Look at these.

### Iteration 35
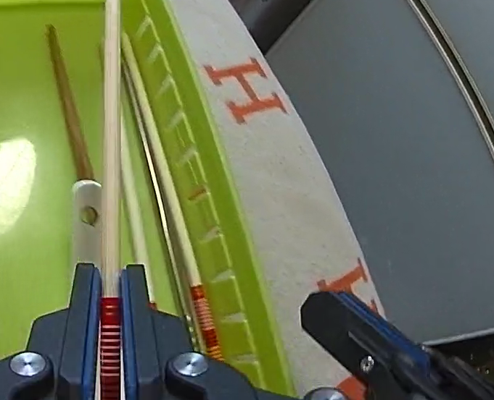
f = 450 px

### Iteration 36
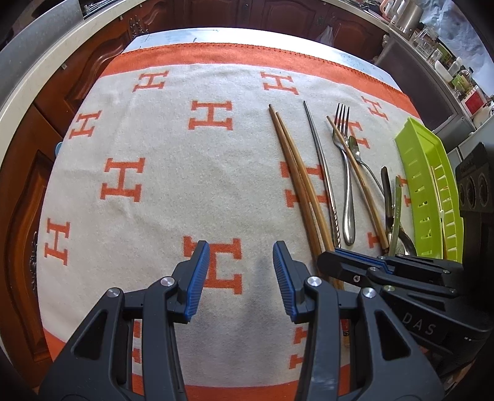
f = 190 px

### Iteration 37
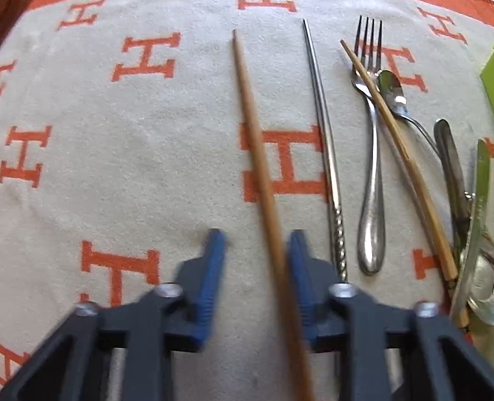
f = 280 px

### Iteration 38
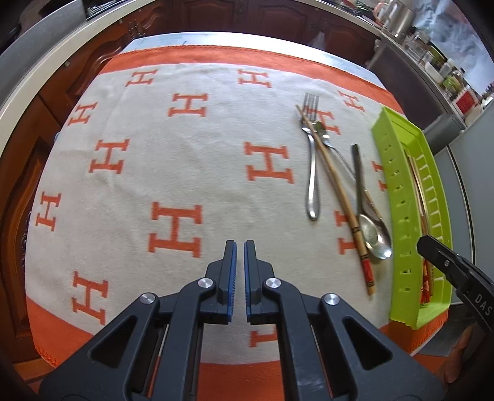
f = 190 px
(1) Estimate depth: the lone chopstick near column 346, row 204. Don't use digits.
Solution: eighteen centimetres
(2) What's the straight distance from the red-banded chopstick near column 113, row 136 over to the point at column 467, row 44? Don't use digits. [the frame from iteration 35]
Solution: fifty-one centimetres
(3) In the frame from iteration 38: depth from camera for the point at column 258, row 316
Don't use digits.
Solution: seven centimetres
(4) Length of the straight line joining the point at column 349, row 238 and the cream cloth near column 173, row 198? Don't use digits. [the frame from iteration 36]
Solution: sixteen centimetres
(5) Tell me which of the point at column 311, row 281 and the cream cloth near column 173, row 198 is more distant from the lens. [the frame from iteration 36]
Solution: the cream cloth near column 173, row 198
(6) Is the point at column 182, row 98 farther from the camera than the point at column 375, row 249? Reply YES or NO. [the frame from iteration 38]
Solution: YES
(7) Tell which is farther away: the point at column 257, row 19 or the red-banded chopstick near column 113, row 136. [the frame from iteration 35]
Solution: the point at column 257, row 19
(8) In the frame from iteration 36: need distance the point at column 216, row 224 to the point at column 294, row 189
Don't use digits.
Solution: eight centimetres
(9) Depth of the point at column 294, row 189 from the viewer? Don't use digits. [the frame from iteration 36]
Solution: seventeen centimetres
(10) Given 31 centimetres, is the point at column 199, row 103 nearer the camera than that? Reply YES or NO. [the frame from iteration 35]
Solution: YES
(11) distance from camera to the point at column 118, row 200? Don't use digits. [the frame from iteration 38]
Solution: fifteen centimetres
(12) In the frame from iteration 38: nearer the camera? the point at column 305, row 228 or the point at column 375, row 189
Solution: the point at column 305, row 228
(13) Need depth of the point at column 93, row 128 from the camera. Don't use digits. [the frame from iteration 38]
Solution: eighteen centimetres
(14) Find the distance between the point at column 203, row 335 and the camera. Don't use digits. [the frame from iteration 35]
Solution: twenty-one centimetres
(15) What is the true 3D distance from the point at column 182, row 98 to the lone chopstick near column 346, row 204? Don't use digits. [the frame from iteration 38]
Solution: twenty-three centimetres
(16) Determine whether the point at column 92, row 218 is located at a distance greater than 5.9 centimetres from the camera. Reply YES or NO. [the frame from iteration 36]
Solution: YES
